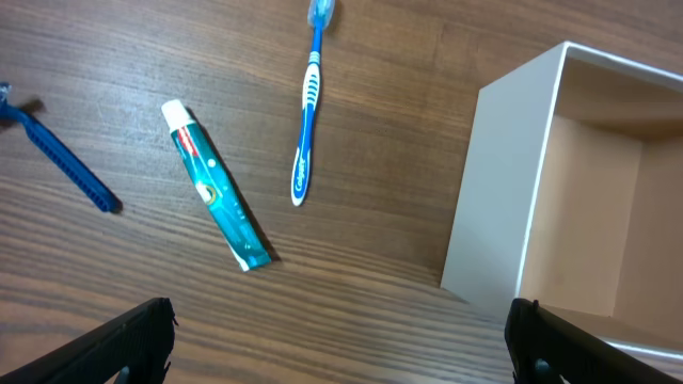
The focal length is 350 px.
What's the forward offset of the teal toothpaste tube from the fingertips along the tool axis?
(A) 10.0 centimeters
(B) 29.8 centimeters
(C) 17.3 centimeters
(D) 51.4 centimeters
C
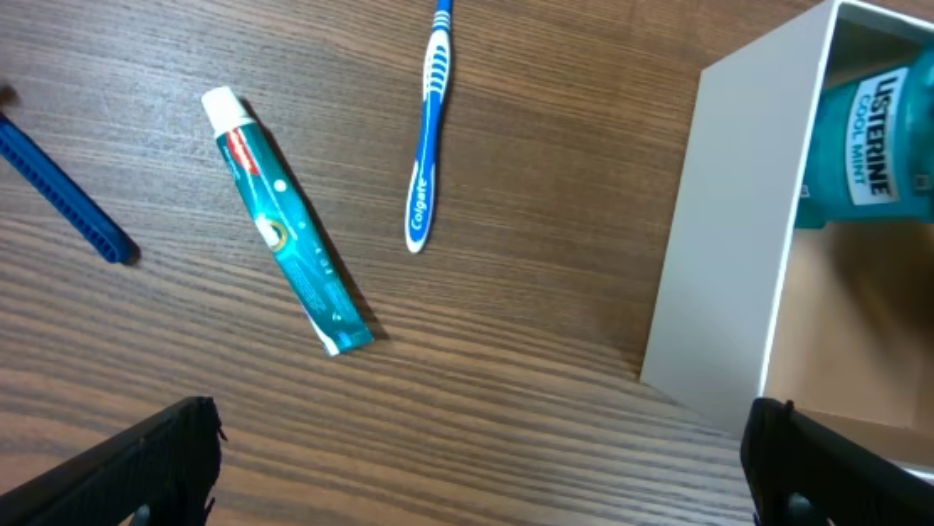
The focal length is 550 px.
What's the forward offset of the blue-and-white toothbrush from the fingertips along the tool axis?
(A) 5.3 centimeters
(B) 21.8 centimeters
(C) 10.8 centimeters
B
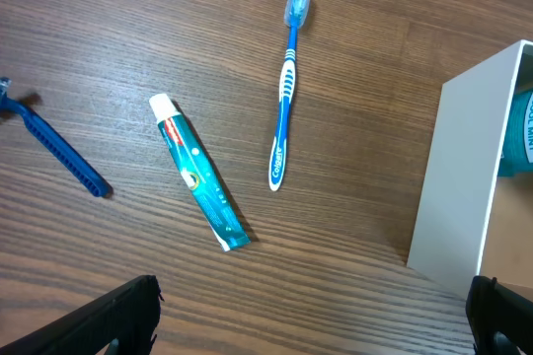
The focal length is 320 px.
What's the forward offset of the blue-and-white toothbrush from the fingertips along the tool axis?
(A) 22.2 centimeters
(B) 35.0 centimeters
A
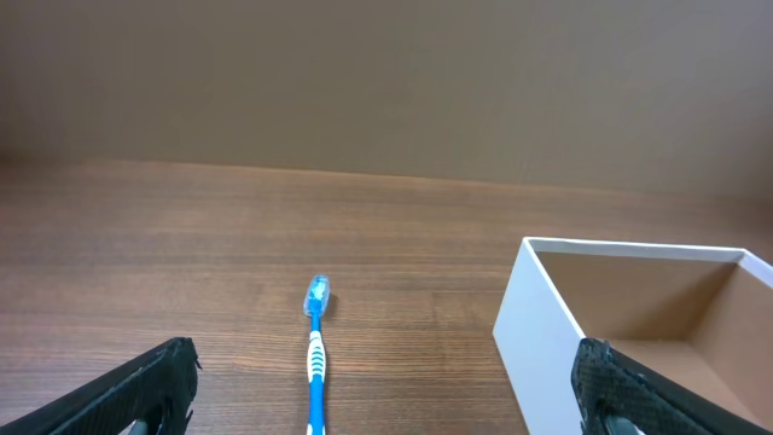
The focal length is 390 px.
What's the forward offset of the blue-and-white toothbrush from the fingertips along the tool axis?
(A) 19.9 centimeters
(B) 28.0 centimeters
A
